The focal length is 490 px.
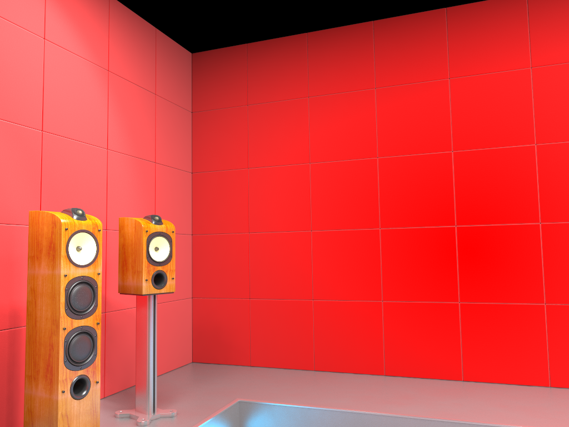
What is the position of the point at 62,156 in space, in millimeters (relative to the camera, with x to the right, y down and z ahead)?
(-1221, -313, 2709)

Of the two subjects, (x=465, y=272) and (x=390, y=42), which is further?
(x=390, y=42)

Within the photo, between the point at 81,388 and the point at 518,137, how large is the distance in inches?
113

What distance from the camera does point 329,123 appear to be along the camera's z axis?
3.61 metres

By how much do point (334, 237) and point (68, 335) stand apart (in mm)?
1989

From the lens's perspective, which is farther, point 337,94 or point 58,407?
point 337,94

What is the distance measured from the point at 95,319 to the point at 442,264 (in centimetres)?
218

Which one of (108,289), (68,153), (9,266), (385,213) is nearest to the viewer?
(9,266)

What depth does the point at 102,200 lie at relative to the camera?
2992 millimetres

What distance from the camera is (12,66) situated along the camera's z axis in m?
2.43

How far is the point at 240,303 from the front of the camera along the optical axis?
148 inches

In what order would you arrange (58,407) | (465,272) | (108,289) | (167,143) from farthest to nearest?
(167,143)
(465,272)
(108,289)
(58,407)

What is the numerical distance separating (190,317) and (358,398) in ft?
5.17

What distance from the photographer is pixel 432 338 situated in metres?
3.25

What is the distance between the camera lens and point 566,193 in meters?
3.04

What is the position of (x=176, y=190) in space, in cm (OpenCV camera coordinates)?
(-82, -18, 377)

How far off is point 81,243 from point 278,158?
189cm

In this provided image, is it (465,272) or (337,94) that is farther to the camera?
(337,94)

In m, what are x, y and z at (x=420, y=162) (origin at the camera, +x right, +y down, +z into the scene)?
(0.93, -0.35, 3.36)

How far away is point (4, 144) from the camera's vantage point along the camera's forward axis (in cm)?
237

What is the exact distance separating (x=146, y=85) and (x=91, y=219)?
1595 millimetres

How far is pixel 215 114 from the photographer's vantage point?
3.95m

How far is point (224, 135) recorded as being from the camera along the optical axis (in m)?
3.91
